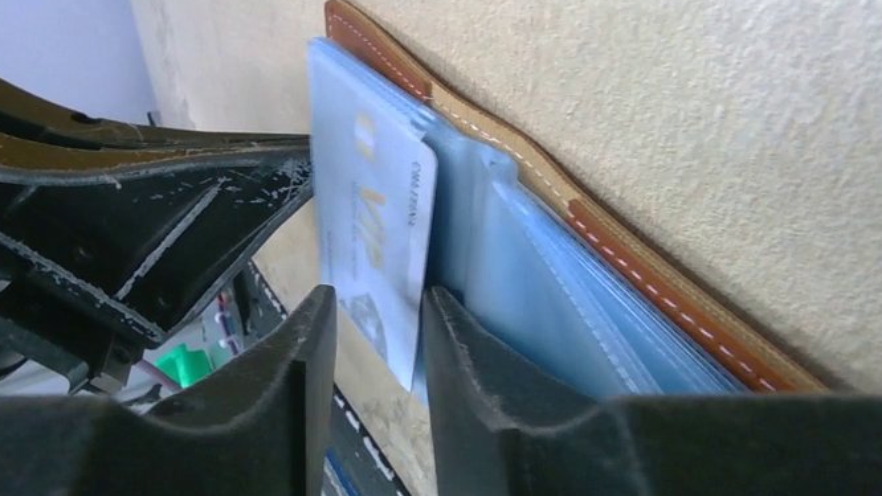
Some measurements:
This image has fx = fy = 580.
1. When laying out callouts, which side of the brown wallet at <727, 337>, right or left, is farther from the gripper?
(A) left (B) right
(B) right
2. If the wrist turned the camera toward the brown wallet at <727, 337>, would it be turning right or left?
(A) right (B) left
(A) right
